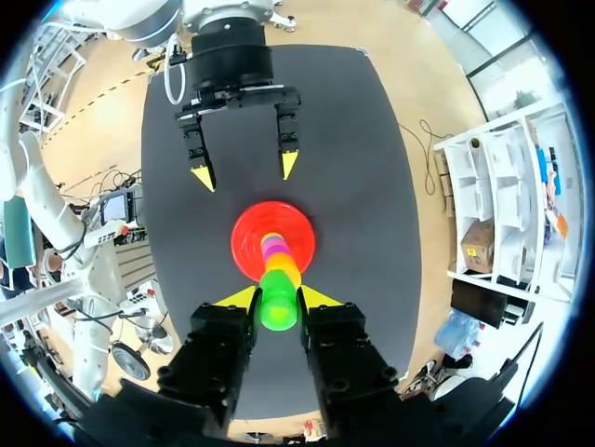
1. How far is the green cylinder @ 277,301 to pixel 439,194? A rough figure will do.
1613 mm
2. Where along the depth axis is pixel 397,101, counting from the camera? A rough figure will do.
1137 mm
3. Estimate the distance between the camera and the green cylinder @ 277,301. A rough figure will do.
105 mm
4. How far are pixel 403,105 and pixel 397,101 from each other? A rough figure will do.
64 mm
5. What's the distance to pixel 196,299 from the camera position? A rough figure will do.
390 mm
6. Does pixel 384,286 or pixel 403,105 sit farther from the camera?
pixel 403,105
7. Distance from pixel 404,93 to pixel 412,152? A rough figure will do.
538 mm
8. Estimate depth: pixel 439,194. A rough figure will do.
1171 mm
